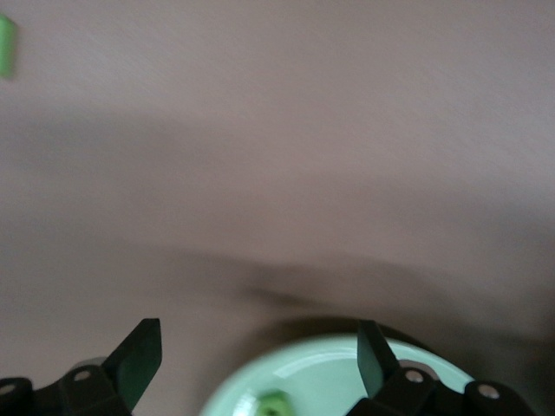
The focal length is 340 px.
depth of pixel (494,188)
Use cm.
roughly 18.5 cm

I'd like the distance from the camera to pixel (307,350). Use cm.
roughly 18.7 cm

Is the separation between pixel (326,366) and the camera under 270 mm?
yes

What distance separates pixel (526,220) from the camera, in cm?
roughly 18.8 cm

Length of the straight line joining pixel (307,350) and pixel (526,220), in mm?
roughly 143 mm

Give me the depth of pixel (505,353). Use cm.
roughly 20.7 cm

